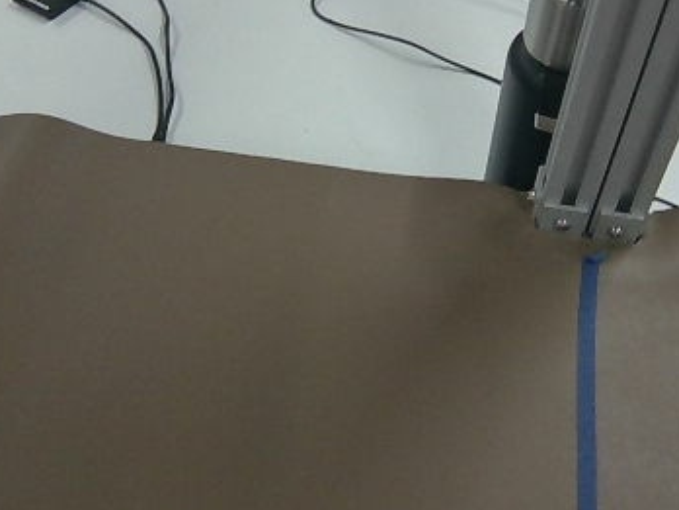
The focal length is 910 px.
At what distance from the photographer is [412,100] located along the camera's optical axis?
0.76 meters

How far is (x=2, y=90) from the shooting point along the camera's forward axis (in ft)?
2.49

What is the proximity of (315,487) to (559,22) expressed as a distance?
0.910 feet

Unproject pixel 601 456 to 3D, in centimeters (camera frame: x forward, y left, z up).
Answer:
(45.9, -13.3, -10.2)

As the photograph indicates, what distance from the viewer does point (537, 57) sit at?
0.51 m

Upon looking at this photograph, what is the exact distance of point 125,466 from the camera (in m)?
0.46

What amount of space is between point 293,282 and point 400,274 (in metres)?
0.06

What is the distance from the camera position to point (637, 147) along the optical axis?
1.567ft

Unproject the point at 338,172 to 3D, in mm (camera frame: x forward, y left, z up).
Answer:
(570, 1, 52)

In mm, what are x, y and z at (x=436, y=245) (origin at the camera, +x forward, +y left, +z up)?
(537, -57, 6)

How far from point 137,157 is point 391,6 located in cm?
35.2

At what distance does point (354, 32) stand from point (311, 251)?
0.34m

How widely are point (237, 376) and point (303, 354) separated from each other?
1.43 inches

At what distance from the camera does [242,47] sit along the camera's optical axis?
0.80 metres

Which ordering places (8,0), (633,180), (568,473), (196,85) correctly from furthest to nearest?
(8,0)
(196,85)
(633,180)
(568,473)

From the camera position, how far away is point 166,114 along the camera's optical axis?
2.434 feet

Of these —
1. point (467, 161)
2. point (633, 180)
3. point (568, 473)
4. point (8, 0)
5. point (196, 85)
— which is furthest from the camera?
point (8, 0)

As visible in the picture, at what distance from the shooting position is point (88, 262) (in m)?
0.53

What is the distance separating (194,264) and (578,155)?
0.23 m

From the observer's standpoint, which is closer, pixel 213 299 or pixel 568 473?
pixel 568 473

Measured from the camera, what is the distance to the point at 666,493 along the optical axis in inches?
17.65

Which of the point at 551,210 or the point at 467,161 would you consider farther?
the point at 467,161

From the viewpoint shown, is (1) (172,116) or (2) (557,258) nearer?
(2) (557,258)
